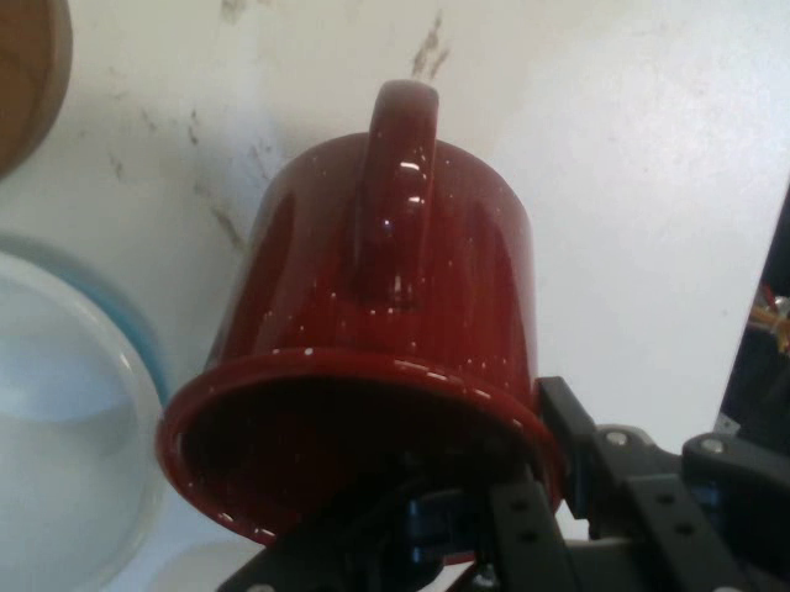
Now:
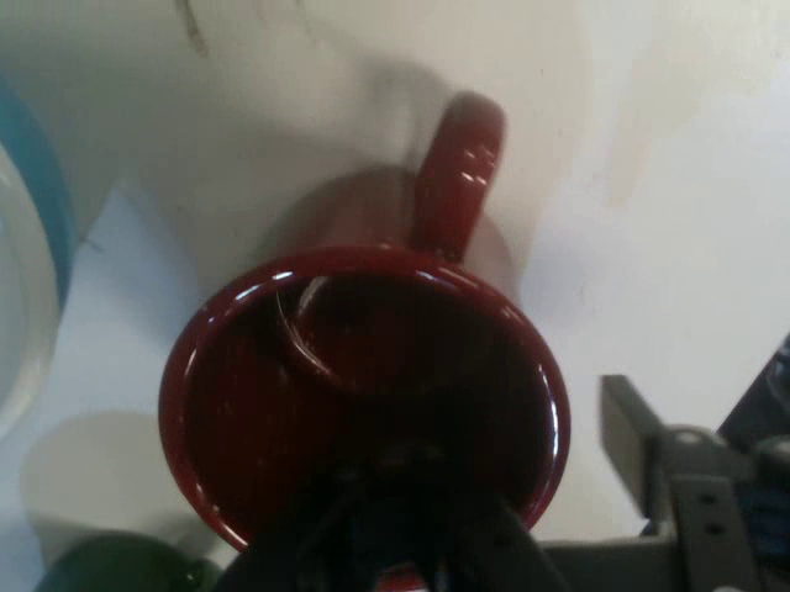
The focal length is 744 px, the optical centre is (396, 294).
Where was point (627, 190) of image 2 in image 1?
[571, 284]
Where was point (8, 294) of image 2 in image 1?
[124, 452]
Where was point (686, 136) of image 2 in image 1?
[602, 237]
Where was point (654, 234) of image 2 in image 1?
[601, 313]
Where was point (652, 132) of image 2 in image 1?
[576, 239]
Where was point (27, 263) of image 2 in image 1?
[145, 412]
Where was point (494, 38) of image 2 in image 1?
hidden
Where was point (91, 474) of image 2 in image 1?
out of view
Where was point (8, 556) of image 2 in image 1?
out of view
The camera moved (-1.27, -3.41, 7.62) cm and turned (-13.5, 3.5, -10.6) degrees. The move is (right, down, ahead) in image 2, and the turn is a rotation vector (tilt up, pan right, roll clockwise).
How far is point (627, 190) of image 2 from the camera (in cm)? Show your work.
In image 1: (571, 284)
Lens distortion: small
With the camera's turn undone = (571, 284) rotated by (13.5, -3.5, 10.6) degrees = (543, 136)
Disparity in x = 543 - 627 = -84 px
Pixels from centre = 543 - 396 = 147 px
Depth = (focal length × move right - pixels from centre × move ahead) / disparity = (744 × (-1.27) - 147 × 7.62) / (-84) = (-944.88 - 1120.14) / (-84) = -2065.02 / (-84) = 24.6 cm
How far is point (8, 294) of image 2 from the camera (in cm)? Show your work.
In image 1: (124, 452)
Lens distortion: small
With the camera's turn undone = (124, 452) rotated by (13.5, -3.5, 10.6) degrees = (67, 220)
Disparity in y = 220 - 294 = -74 px
Pixels from centre = 220 - 294 = -74 px
Depth = (focal length × move down - pixels from centre × move ahead) / disparity = (744 × (-3.41) - (-74) × 7.62) / (-74) = (-2537.04 - (-563.88)) / (-74) = -1973.16 / (-74) = 26.7 cm
